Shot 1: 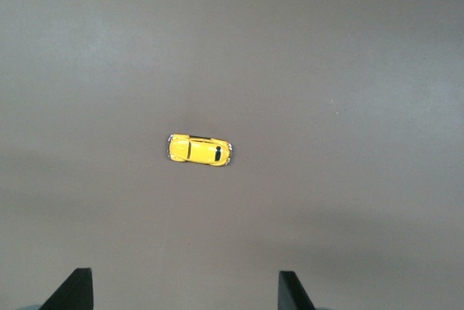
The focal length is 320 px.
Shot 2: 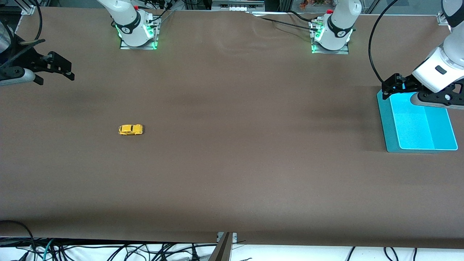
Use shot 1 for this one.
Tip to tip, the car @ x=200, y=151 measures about 11.1 centimetres.
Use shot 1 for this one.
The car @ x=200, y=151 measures 4.3 centimetres across.
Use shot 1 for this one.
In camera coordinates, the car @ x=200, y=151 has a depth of 53.7 centimetres.
